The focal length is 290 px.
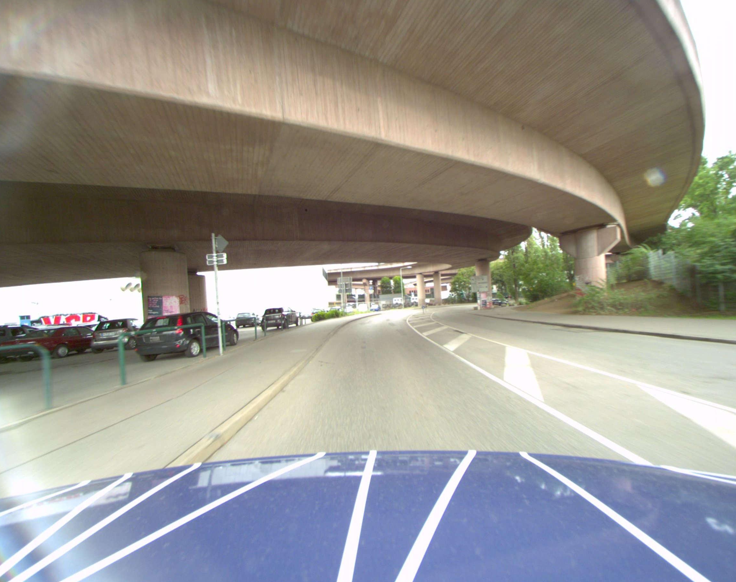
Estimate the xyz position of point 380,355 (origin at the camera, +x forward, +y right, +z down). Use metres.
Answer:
(9.12, 0.40, 2.03)

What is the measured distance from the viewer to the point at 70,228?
13.3 m

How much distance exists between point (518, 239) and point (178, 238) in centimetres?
4310

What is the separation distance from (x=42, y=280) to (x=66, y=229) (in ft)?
31.5

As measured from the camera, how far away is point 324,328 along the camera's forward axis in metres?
18.7

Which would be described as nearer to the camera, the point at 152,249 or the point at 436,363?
the point at 436,363

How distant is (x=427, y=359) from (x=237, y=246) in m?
13.2

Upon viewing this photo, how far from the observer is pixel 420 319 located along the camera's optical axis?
26607mm

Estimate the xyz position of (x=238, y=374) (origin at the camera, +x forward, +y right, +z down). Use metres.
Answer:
(6.89, -3.05, 1.97)

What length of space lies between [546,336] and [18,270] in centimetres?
2679

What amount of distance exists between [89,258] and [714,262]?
30470 mm

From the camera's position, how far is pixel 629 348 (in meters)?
8.53

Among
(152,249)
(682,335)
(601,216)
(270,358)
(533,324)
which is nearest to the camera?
(270,358)

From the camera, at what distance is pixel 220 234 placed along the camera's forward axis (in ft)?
51.6

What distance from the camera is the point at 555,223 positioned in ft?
63.0

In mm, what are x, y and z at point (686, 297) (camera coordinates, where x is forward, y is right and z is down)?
(16313, 18109, 373)

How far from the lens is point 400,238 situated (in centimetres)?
2205

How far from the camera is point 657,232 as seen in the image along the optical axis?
4664cm

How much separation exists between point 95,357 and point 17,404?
357 inches

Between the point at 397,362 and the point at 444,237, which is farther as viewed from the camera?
the point at 444,237

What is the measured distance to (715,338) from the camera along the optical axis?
8889mm

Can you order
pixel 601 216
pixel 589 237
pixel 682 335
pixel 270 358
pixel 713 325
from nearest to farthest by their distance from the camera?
pixel 270 358 → pixel 682 335 → pixel 713 325 → pixel 601 216 → pixel 589 237
